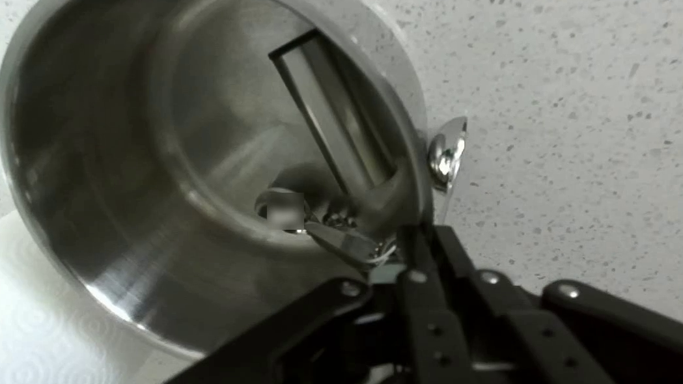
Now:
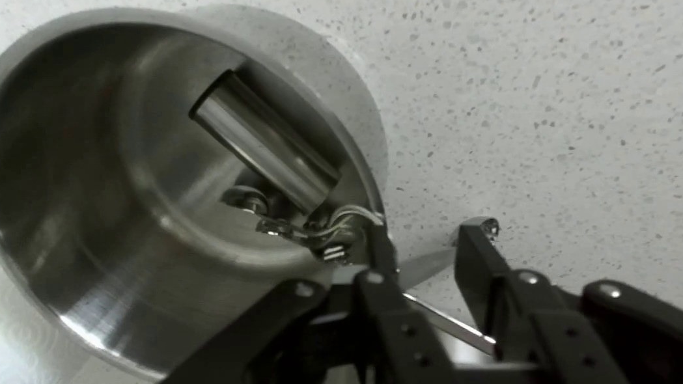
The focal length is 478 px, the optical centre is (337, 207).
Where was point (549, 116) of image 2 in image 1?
[645, 107]
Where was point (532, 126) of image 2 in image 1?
[626, 118]
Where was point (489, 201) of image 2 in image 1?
[571, 198]
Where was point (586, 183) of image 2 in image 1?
[682, 180]
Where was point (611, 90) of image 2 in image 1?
out of view
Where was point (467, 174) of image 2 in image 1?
[548, 169]
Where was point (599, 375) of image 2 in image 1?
on the gripper
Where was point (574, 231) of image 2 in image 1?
[663, 231]
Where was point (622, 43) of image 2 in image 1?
out of view
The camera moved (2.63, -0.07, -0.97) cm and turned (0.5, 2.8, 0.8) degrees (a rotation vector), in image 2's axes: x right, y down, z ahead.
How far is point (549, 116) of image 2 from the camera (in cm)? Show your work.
In image 1: (645, 107)
Lens distortion: small
With the camera's turn undone = (645, 107) rotated by (-0.5, -2.8, -0.8) degrees = (611, 110)
Shift in x = 611 - 549 = 62 px
Pixels from centre = 611 - 337 = 274 px
Depth = (focal length · move right - pixels from centre · move ahead) / shift = (478 · 2.63 - 274 · (-0.97)) / 62 = (1257.14 - (-265.78)) / 62 = 1522.92 / 62 = 24.6 cm
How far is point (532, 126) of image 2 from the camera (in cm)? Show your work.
In image 1: (626, 118)
Lens distortion: small
With the camera's turn undone = (626, 118) rotated by (-0.5, -2.8, -0.8) degrees = (593, 121)
Shift in x = 593 - 532 = 61 px
Pixels from centre = 593 - 337 = 256 px
Depth = (focal length · move right - pixels from centre · move ahead) / shift = (478 · 2.63 - 256 · (-0.97)) / 61 = (1257.14 - (-248.32)) / 61 = 1505.46 / 61 = 24.7 cm
